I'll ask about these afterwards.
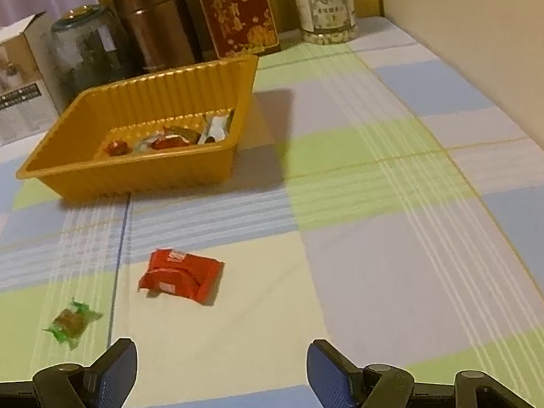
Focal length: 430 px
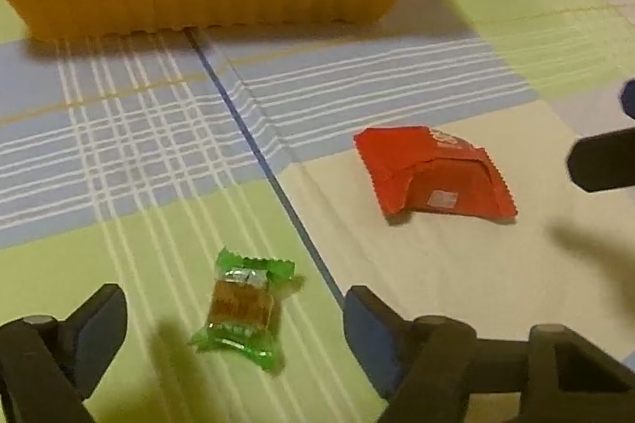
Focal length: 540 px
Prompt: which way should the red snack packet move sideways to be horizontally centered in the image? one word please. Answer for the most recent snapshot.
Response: left

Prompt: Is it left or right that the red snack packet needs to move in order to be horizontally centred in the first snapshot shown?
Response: right

